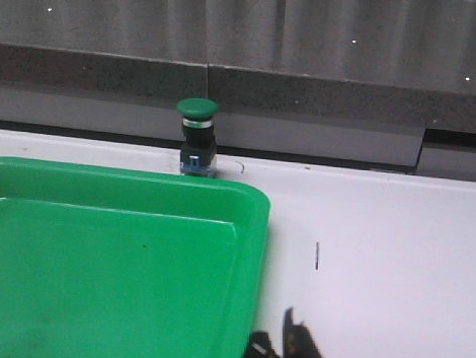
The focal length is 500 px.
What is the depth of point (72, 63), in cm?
49.9
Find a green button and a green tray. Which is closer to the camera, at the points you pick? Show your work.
Green button: at (194, 109), depth ≈ 44.8 cm
Green tray: at (104, 284), depth ≈ 34.9 cm
Comparison: 34.9 < 44.8
Answer: green tray
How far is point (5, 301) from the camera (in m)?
0.328
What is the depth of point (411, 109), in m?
0.492
